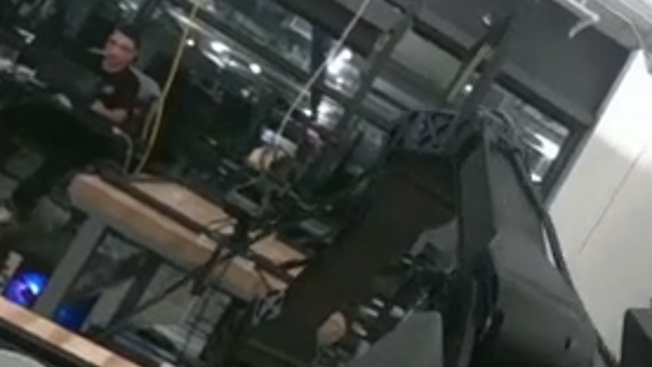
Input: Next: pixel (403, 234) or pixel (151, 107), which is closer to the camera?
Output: pixel (403, 234)
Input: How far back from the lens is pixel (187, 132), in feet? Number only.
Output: 15.1
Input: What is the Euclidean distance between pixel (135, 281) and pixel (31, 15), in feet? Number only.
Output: 6.9
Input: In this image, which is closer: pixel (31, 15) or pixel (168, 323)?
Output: pixel (168, 323)
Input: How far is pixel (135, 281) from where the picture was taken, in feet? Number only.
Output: 10.3
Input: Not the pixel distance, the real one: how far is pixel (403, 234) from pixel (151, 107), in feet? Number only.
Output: 13.4
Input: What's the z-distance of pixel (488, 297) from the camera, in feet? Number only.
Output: 1.2
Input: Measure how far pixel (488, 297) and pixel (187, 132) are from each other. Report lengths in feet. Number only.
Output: 14.2
